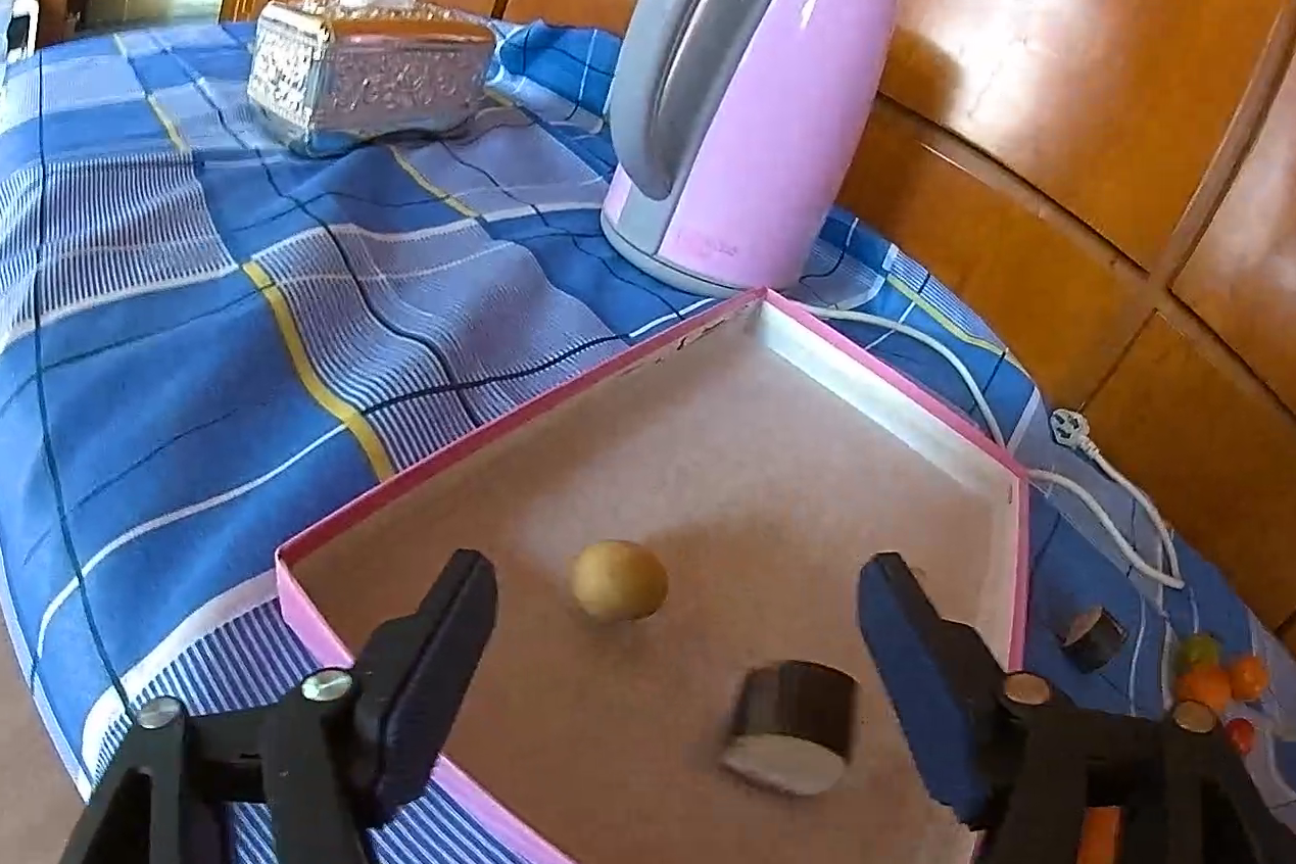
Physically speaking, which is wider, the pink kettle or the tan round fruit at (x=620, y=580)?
The pink kettle.
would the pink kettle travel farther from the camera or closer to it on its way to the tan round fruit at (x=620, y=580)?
Closer.
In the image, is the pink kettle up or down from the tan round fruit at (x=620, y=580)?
Up.
